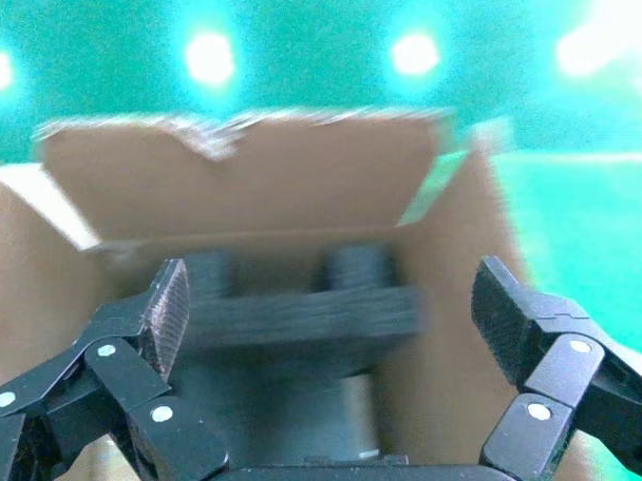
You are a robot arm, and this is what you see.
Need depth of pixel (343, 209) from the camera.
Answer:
0.290 m.
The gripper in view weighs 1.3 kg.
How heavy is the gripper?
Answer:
1.3 kg
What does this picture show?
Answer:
A robot gripper's two black jaws are held over an open cardboard box with dark objects inside, with a bright green surface behind it.
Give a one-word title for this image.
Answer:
Unpacking
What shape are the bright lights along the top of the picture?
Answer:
Roughly round
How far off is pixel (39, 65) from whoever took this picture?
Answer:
0.438 m.
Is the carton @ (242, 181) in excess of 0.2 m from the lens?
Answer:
Yes.
